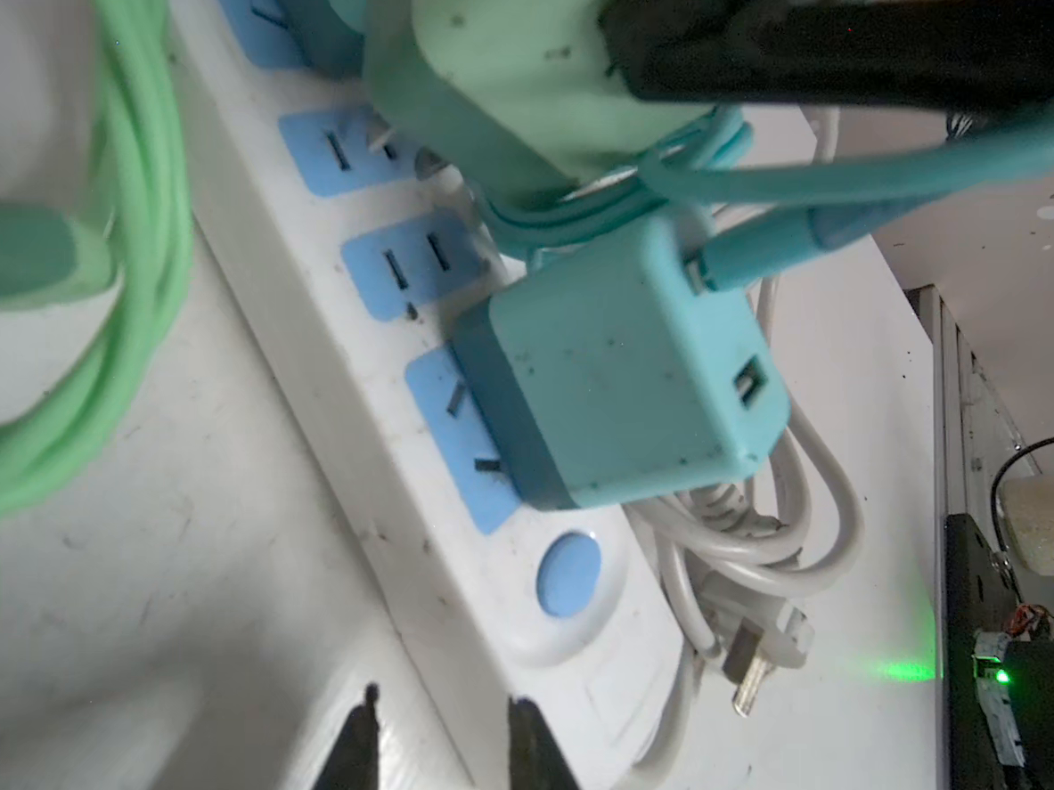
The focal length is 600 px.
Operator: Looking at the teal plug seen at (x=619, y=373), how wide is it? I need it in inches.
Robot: 1.9 in
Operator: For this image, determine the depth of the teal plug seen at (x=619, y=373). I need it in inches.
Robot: 3.7 in
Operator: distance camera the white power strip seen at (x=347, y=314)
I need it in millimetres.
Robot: 105 mm
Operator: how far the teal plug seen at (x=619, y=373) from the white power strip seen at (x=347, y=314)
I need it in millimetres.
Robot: 47 mm
